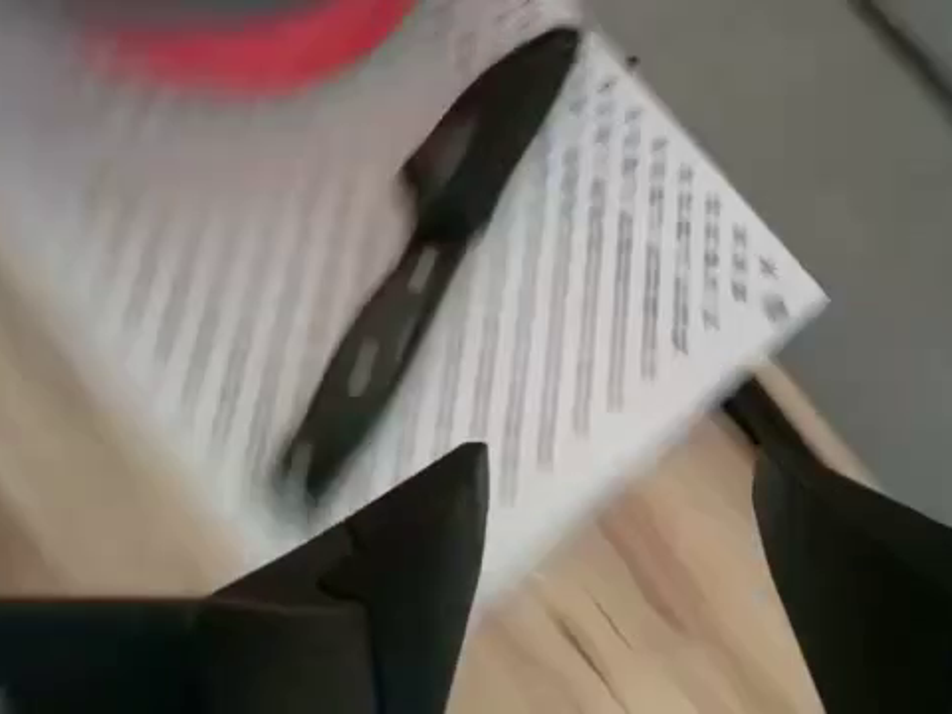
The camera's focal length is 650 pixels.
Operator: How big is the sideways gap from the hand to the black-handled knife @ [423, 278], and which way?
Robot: left 0.056 m
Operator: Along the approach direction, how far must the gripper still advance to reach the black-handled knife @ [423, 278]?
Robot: 0.110 m
